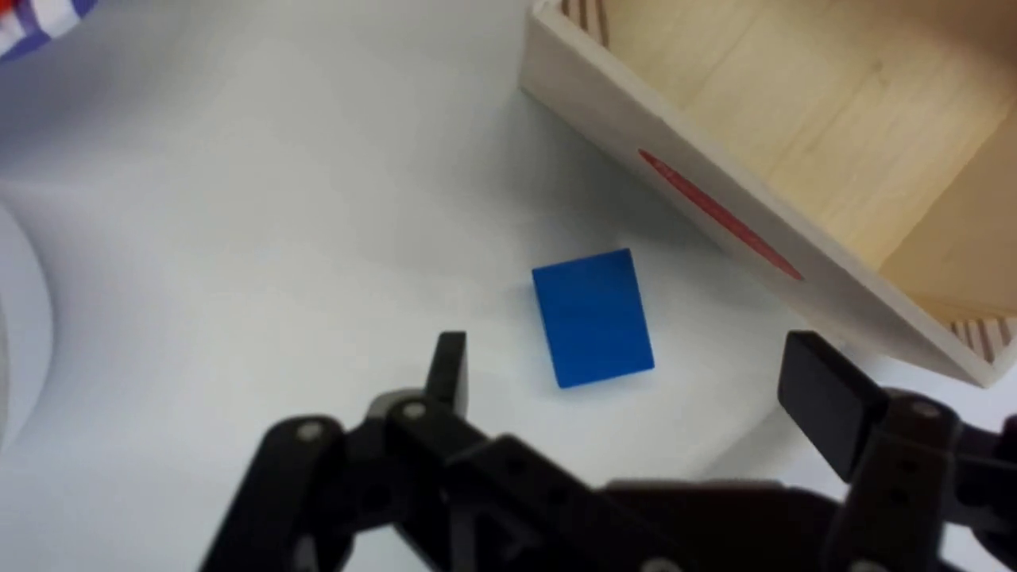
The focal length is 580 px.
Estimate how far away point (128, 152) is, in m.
0.179
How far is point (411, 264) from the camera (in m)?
0.185
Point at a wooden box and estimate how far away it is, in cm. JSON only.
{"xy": [810, 103], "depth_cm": 18.0}
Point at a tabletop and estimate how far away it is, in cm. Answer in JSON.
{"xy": [278, 239], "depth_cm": 18.3}
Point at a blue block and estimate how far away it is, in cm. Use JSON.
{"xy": [593, 317], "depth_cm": 17.2}
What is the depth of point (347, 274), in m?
0.185
